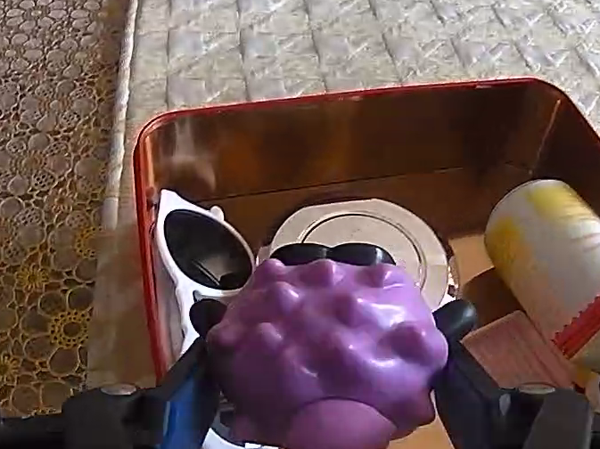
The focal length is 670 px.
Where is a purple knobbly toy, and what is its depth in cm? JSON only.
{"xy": [326, 357], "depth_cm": 12.4}
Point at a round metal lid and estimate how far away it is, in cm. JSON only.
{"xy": [357, 220], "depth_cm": 25.7}
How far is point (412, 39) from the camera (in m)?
0.402
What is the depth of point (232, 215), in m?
0.285
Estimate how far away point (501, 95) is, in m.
0.279
